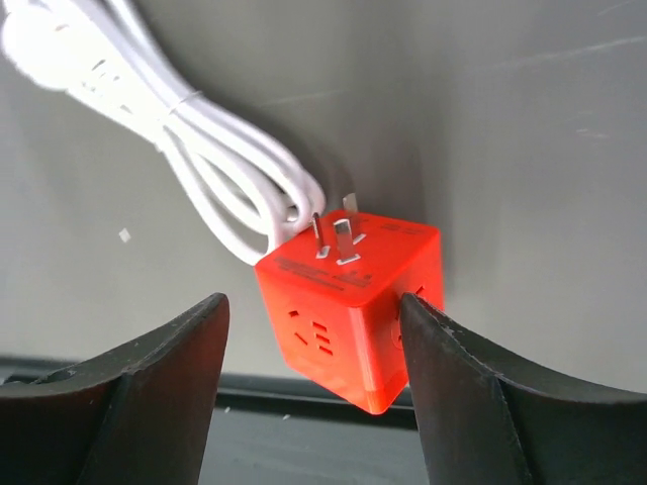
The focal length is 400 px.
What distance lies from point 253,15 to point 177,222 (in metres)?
0.126

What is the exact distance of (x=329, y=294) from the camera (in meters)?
0.143

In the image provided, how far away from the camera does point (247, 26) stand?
0.575ft

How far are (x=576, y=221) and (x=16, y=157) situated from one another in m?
0.327

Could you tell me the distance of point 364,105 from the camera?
0.177m

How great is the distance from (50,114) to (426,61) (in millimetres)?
215

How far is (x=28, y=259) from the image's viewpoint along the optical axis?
0.304 meters

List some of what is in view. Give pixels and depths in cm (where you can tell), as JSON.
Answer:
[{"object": "coiled white cord", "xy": [202, 172]}, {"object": "plug", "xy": [349, 312], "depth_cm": 13.7}]

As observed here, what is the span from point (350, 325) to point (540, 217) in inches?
4.16

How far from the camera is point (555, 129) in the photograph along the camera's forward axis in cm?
16.0

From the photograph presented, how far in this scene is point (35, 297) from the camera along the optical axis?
0.327 metres

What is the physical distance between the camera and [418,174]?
185 millimetres

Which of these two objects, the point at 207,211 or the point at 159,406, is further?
the point at 207,211

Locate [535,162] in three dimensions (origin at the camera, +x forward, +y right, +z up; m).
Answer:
(0.168, 0.091, 0.036)

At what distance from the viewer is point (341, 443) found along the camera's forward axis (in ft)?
0.964

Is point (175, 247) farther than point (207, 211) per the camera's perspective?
Yes

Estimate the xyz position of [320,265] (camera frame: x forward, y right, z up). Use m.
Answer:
(0.159, -0.001, -0.008)

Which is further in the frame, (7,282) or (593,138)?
(7,282)
